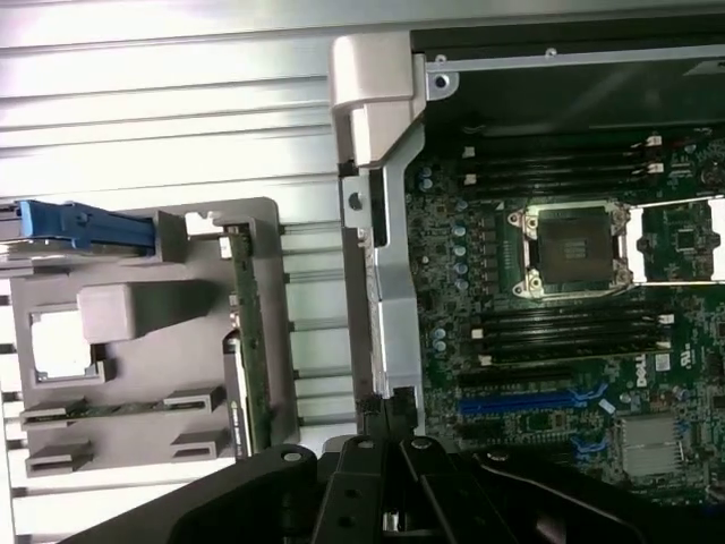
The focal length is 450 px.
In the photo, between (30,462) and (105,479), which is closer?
(30,462)

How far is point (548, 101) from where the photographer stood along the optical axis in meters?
0.271

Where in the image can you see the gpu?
(246,340)

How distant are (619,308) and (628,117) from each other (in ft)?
0.476

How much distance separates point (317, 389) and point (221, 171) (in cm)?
19.5

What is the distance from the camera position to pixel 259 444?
297 millimetres

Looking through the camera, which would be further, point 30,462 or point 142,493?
point 142,493

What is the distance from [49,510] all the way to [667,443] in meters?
0.511

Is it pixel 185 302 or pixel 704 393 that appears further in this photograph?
pixel 704 393

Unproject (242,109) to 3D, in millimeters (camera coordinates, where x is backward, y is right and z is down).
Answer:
(-362, -97, -137)

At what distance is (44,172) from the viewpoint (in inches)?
14.30

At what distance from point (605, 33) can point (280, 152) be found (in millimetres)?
241

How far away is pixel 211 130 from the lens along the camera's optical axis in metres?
0.362

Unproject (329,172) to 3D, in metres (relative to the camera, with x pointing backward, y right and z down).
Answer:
(-0.365, -0.026, -0.086)

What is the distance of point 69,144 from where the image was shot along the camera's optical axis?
1.191 feet

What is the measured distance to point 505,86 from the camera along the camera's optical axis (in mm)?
232

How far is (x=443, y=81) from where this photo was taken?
199 mm

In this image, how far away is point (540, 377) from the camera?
34.9 cm
